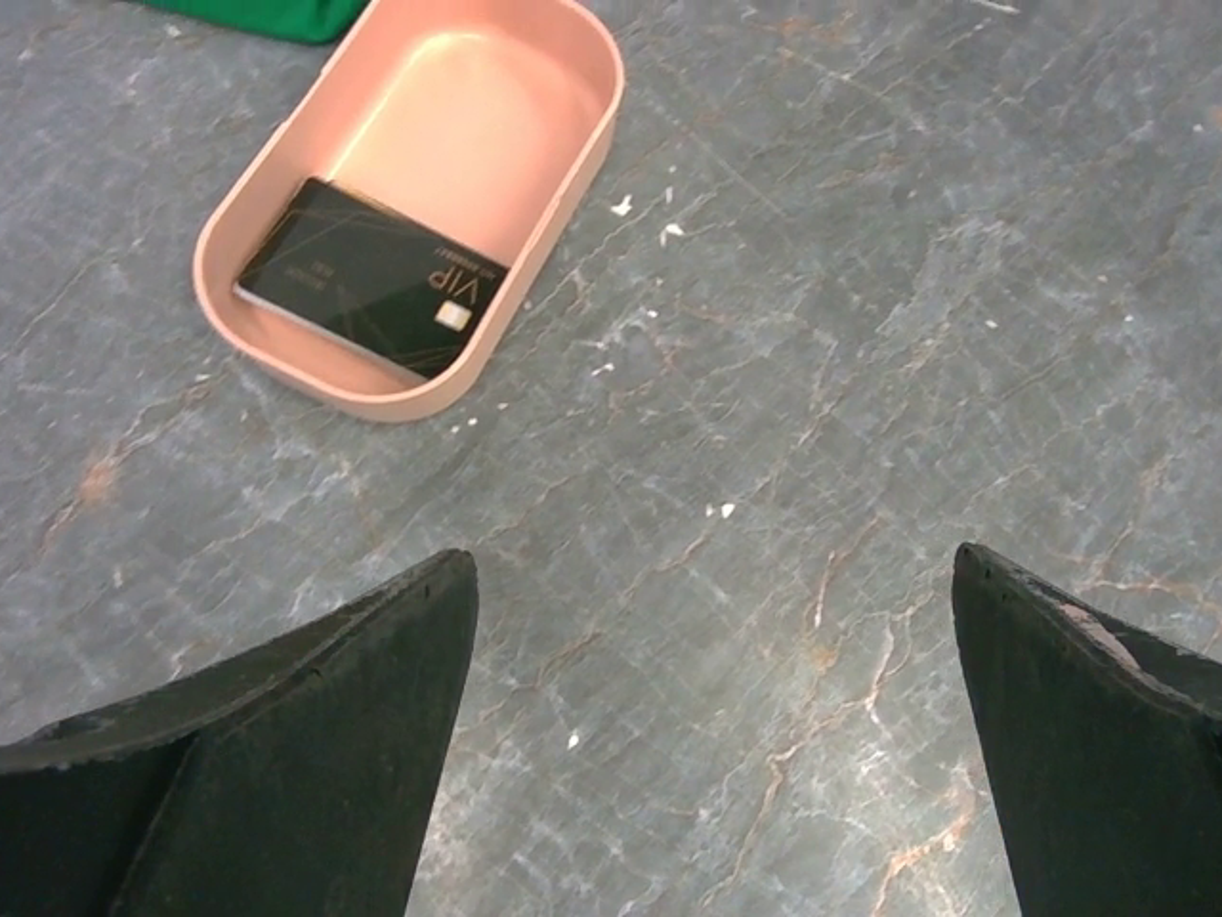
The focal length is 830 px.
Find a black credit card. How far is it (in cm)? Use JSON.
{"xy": [377, 277], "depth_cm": 31.9}
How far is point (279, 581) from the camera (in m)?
0.306
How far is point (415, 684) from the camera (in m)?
0.118
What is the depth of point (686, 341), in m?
0.363
